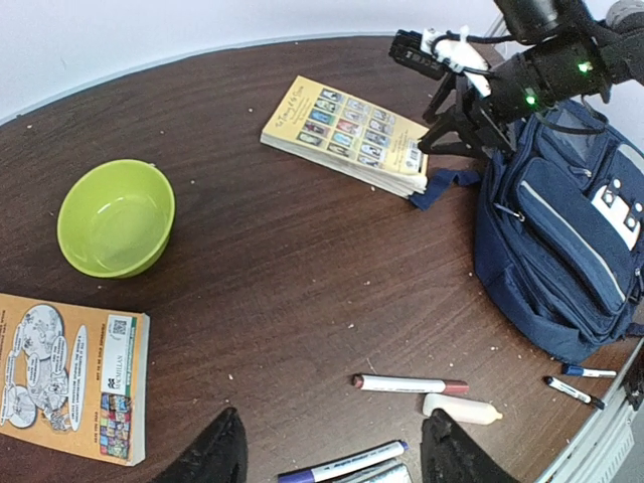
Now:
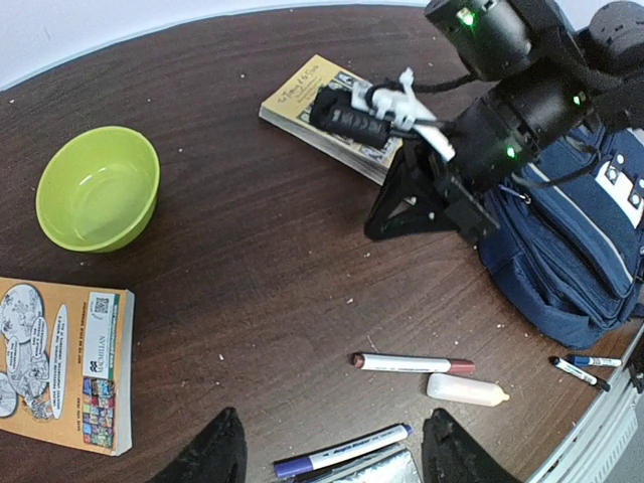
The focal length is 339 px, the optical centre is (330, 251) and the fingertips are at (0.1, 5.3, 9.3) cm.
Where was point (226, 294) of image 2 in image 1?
[235, 319]
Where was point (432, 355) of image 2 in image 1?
[427, 377]
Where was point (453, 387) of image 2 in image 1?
[448, 407]
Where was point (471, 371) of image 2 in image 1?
[465, 392]
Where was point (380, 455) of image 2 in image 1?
[378, 469]
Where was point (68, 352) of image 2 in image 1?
[87, 369]
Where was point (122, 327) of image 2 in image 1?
[138, 348]
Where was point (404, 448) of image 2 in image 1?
[400, 463]
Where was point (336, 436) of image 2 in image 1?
[337, 451]
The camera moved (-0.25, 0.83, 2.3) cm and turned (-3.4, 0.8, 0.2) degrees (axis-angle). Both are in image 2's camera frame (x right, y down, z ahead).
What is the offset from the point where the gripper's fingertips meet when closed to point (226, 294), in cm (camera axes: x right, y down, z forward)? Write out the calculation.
Match in image 1: (235, 319)
Lens distortion: small
Corrected for the turn = (235, 319) rotated by (3.4, -0.8, -0.2) degrees = (231, 299)
Disparity in x = 231 - 226 = 5 px, too small to triangulate
Depth by eye ≈ 27.4 cm
Right of the camera ≈ -8.8 cm
Down from the camera ≈ 3.6 cm
Offset = (right, down, depth) - fingertips = (-8.8, 3.6, 27.4) - (0.1, 5.3, 9.3) = (-8.9, -1.7, 18.1) cm
Between the fingers? no
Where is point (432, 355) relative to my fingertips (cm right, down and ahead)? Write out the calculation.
Match in image 1: (427, 377)
Lens distortion: too large to triangulate
Depth by eye ≈ 30.1 cm
Right of the camera ≈ 9.6 cm
Down from the camera ≈ 9.9 cm
Offset = (right, down, depth) - fingertips = (9.6, 9.9, 30.1) - (0.1, 5.3, 9.3) = (9.5, 4.6, 20.8) cm
Between the fingers? no
